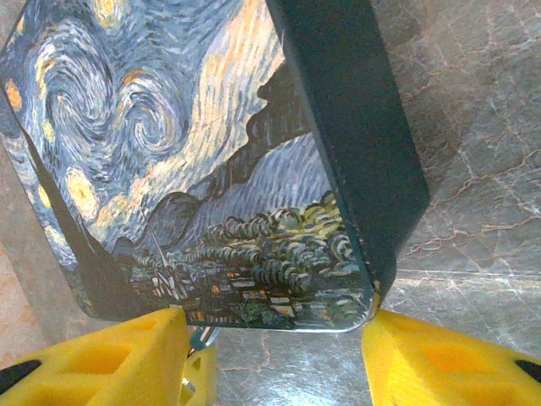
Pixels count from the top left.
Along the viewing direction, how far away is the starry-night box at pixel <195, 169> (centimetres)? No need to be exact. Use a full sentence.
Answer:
In camera coordinates, the starry-night box at pixel <195, 169> has a depth of 9 centimetres.
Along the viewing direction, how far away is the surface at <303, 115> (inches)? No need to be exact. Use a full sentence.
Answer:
The distance from the camera to the surface at <303, 115> is 3 inches.
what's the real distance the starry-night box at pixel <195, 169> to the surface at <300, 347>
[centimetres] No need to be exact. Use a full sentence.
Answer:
The surface at <300, 347> lies at a distance from the starry-night box at pixel <195, 169> of about 15 centimetres.
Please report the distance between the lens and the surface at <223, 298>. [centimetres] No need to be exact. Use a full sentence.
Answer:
The distance from the camera to the surface at <223, 298> is 10 centimetres.
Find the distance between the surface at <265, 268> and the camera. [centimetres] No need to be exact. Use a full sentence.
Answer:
From the lens, the surface at <265, 268> is about 9 centimetres away.
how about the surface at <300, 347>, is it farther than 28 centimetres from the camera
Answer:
nope
